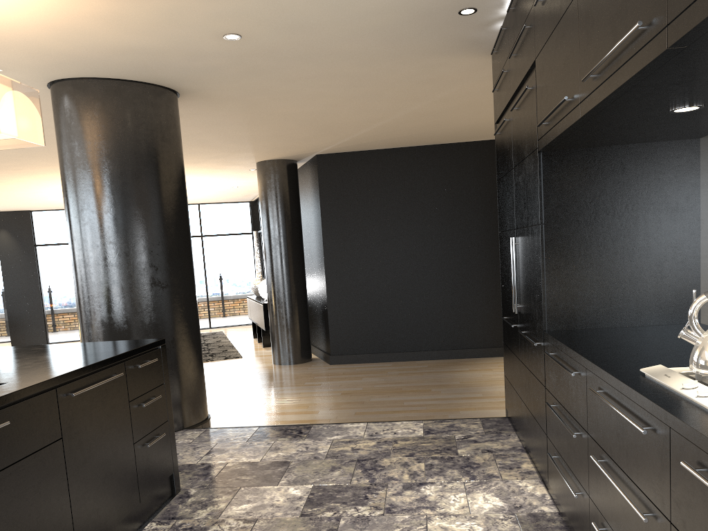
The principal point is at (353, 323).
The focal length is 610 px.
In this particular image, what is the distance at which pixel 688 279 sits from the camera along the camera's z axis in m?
2.75

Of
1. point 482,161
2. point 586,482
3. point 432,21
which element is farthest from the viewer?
point 482,161

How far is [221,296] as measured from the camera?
44.4ft

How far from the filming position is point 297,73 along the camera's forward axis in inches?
170

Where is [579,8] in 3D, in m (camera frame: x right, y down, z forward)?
(0.73, -1.03, 1.99)

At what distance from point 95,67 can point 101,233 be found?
1.06m

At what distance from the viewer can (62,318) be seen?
12.7 m

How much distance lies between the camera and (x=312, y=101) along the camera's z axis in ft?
16.8

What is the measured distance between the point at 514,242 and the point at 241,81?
236 centimetres

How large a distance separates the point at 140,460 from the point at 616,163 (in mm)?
2581

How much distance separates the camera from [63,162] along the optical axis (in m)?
4.19

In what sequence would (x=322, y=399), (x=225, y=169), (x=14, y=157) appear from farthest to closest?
1. (x=225, y=169)
2. (x=14, y=157)
3. (x=322, y=399)

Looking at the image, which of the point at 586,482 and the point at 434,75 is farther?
the point at 434,75

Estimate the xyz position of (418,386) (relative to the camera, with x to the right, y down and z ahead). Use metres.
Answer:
(0.69, 0.67, 6.47)

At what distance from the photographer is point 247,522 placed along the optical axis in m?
2.89

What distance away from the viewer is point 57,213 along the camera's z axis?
41.0 ft

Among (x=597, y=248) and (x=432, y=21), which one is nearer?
(x=597, y=248)

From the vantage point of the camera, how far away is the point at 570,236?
2.78m

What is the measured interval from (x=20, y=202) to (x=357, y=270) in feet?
22.5

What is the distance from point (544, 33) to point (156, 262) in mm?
3001

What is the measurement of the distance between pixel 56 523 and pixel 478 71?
13.3ft

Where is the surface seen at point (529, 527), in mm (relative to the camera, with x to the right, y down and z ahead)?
(761, 882, 2650)
